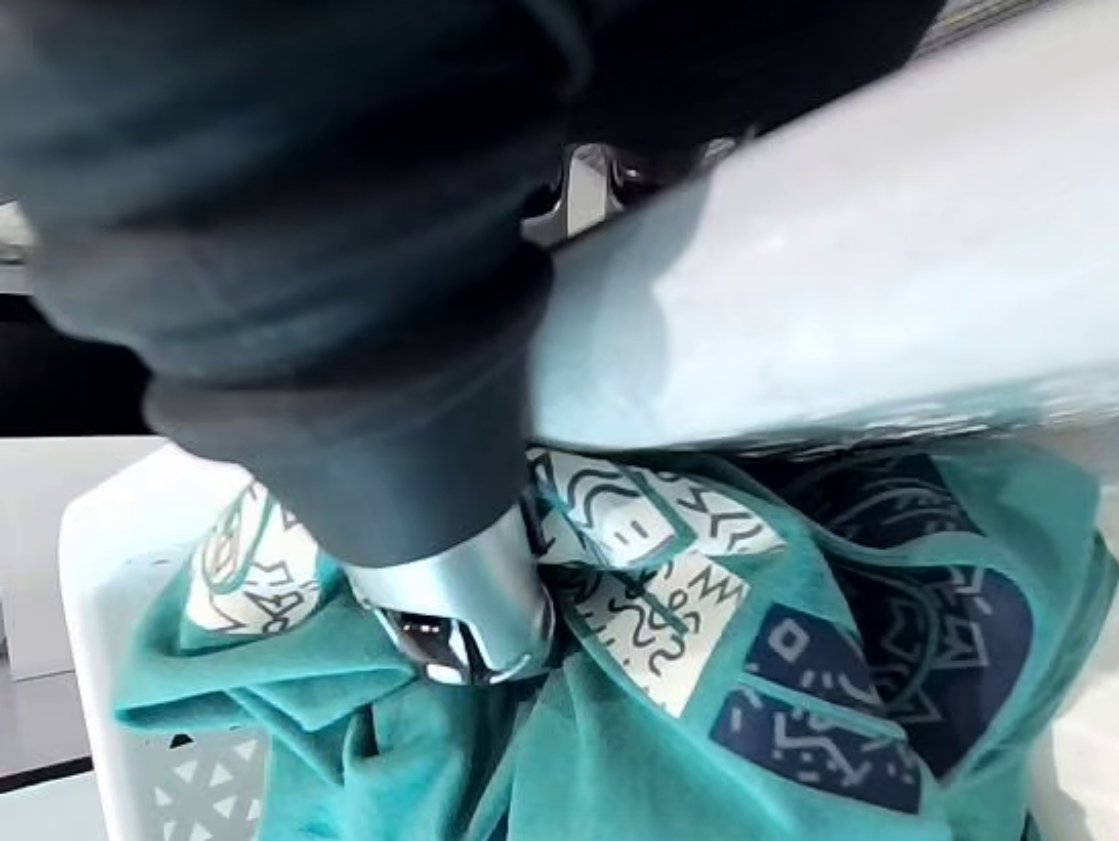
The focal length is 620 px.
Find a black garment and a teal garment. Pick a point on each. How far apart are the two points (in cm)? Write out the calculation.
Black garment: at (273, 167), depth ≈ 4.4 cm
Teal garment: at (769, 751), depth ≈ 8.0 cm
Offset in the image plane ≈ 7.5 cm
Depth offset = 8.0 - 4.4 = 3.6 cm
Total distance = √(offset in the image plane² + depth offset²) = √(7.5² + 3.6²) = 8.3 cm
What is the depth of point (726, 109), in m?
0.069
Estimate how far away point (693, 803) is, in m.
0.083
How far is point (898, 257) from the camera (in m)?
0.053
